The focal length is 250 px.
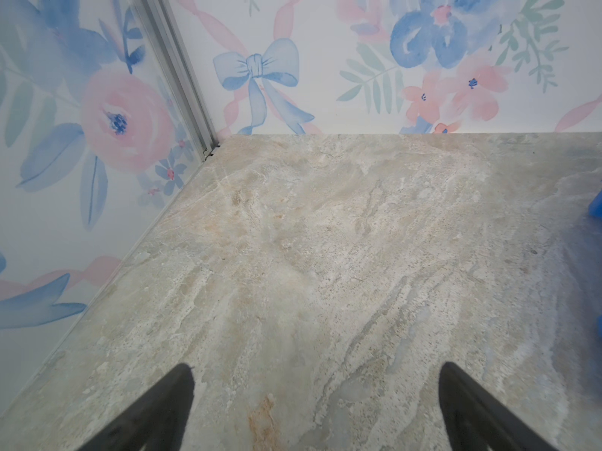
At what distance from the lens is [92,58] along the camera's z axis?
0.304m

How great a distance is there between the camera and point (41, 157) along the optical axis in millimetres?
260

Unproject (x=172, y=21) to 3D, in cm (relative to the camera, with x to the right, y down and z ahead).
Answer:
(-18.5, -27.7, 38.6)

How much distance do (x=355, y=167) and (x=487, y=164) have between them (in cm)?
17.3

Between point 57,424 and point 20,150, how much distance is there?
218 millimetres

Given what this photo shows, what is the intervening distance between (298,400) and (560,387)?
0.174 meters

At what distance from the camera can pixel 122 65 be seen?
0.337 meters

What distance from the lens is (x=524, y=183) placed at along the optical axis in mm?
284

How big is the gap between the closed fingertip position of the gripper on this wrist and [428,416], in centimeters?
11.7

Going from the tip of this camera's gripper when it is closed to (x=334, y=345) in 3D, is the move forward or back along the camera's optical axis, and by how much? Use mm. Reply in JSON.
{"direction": "forward", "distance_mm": 102}

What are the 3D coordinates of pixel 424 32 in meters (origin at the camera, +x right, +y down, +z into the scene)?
(0.169, -0.245, 0.336)

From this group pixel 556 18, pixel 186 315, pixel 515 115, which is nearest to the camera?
pixel 186 315

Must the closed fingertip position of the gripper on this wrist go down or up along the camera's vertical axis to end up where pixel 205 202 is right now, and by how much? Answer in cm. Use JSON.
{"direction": "up", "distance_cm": 8.0}

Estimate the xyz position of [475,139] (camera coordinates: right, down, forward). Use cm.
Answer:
(26.1, -12.0, 36.1)

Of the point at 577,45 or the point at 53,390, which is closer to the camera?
the point at 53,390

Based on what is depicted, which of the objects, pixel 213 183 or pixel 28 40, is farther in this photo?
pixel 213 183

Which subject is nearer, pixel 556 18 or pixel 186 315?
pixel 186 315

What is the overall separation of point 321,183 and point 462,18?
10.63 inches

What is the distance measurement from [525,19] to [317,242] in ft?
1.225

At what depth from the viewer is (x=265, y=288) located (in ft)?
0.787

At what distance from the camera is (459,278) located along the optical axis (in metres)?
0.217

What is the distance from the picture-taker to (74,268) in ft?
0.937

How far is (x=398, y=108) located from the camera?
401 mm

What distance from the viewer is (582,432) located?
5.43 inches

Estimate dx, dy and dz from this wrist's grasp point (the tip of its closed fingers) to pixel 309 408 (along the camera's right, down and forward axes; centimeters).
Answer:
(0.0, 6.4, 7.6)

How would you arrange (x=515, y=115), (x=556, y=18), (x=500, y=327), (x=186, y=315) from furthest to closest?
(x=515, y=115), (x=556, y=18), (x=186, y=315), (x=500, y=327)

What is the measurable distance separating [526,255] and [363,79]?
307 mm
